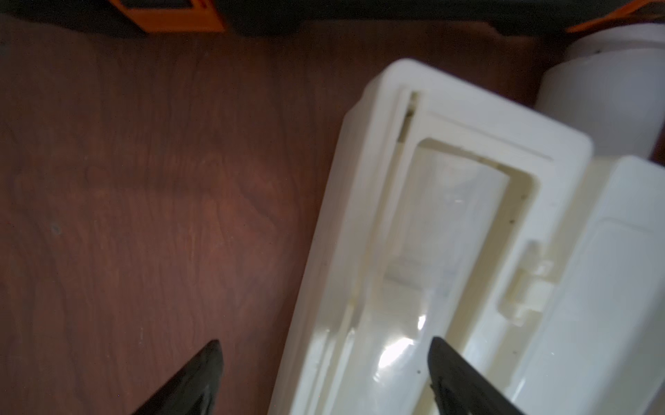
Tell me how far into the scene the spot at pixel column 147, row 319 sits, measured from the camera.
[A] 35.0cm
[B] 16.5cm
[B] 16.5cm
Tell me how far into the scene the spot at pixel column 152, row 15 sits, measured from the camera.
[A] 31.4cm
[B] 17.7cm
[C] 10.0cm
[C] 10.0cm
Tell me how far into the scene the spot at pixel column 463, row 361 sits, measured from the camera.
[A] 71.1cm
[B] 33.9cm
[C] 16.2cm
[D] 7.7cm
[D] 7.7cm
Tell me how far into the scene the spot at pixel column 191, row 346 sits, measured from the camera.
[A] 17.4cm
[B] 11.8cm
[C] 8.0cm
[A] 17.4cm
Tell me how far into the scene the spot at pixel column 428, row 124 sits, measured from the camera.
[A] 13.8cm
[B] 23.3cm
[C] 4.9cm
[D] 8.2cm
[D] 8.2cm
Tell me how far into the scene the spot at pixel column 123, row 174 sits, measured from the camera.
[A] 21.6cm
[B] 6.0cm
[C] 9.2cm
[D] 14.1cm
[D] 14.1cm
